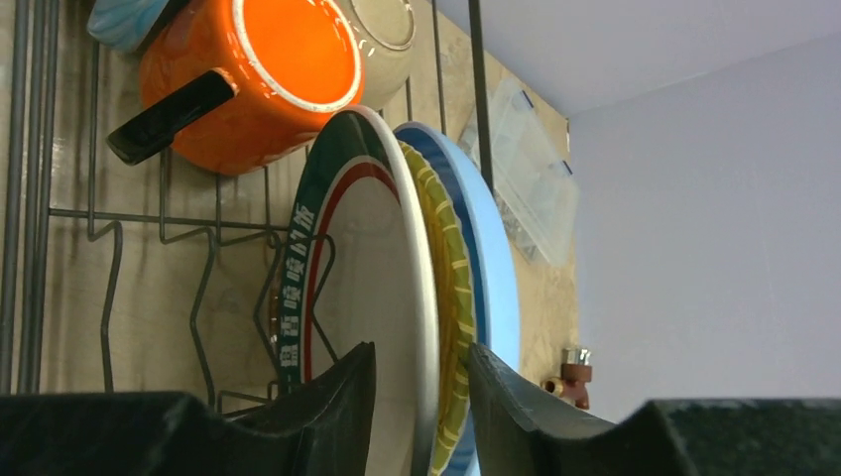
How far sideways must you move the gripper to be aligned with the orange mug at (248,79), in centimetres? Estimate: 7.4 centimetres left.
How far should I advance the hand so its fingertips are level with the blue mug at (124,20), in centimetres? Around 11.0 centimetres to go.
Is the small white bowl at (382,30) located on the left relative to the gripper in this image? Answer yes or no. Yes
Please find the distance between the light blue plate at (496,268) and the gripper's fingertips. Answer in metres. Close to 0.038 metres.
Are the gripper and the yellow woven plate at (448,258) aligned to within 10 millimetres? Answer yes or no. No
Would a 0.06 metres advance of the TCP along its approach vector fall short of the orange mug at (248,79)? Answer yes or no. Yes
